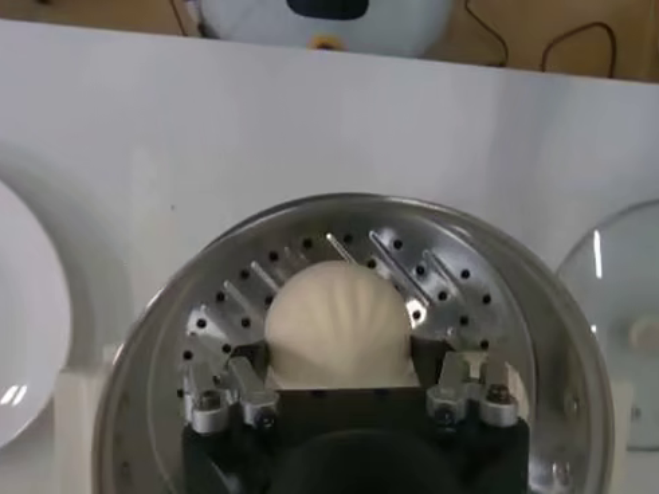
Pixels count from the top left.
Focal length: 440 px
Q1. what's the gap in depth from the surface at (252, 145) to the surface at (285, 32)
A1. About 47.2 centimeters

